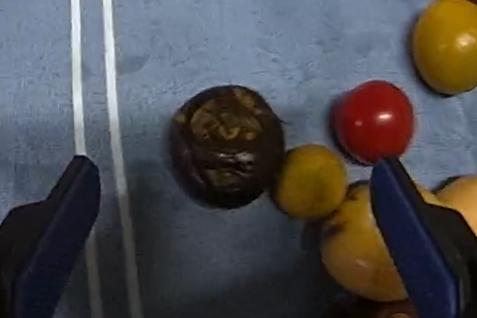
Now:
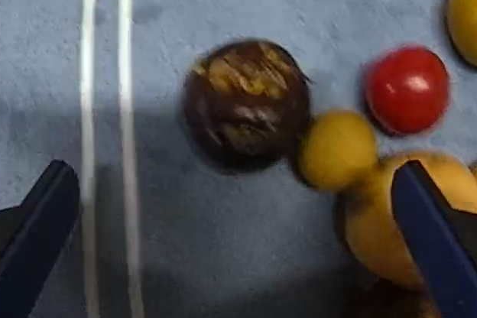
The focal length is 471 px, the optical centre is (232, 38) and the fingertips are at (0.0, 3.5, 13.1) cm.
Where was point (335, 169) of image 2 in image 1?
[310, 199]
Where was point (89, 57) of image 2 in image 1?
[81, 110]
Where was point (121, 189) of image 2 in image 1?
[118, 224]
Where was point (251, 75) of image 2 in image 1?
[229, 122]
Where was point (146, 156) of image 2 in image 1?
[138, 196]
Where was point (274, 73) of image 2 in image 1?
[250, 118]
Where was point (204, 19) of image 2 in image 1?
[184, 67]
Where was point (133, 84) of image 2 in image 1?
[122, 133]
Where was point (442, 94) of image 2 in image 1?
[407, 124]
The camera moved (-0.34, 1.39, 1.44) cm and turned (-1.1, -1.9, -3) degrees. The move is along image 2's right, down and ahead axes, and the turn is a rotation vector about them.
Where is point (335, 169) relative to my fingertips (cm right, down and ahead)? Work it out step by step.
Same point in image 1: (310, 199)
Lens distortion: too large to triangulate
Depth ≈ 13.8 cm
Right of the camera ≈ 3.1 cm
Down from the camera ≈ 4.0 cm
Offset = (right, down, depth) - fingertips = (3.1, 4.0, 13.8) - (0.0, 3.5, 13.1) = (3.1, 0.5, 0.7) cm
If I closed now, would that point be between the fingertips? maybe
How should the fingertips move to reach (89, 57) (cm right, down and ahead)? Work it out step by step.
Same point in image 1: (81, 110)
Lens distortion: small
With the camera's turn undone = (81, 110) rotated by (1.1, 1.9, 3) degrees = (95, 93)
Parallax in y = 93 - 57 = 36 px
Pixels from centre = 93 - 38 = 55 px
Depth = (focal length × move down - pixels from centre × move ahead) / parallax = (471 × 1.39 - 55 × 1.44) / 36 = (654.69 - 79.2) / 36 = 575.49 / 36 = 16.0 cm
Right of the camera ≈ -5.0 cm
Down from the camera ≈ 0.7 cm
Offset = (right, down, depth) - fingertips = (-5.0, 0.7, 16.0) - (0.0, 3.5, 13.1) = (-5.0, -2.8, 2.9) cm
If I closed now, would that point be between the fingertips? no
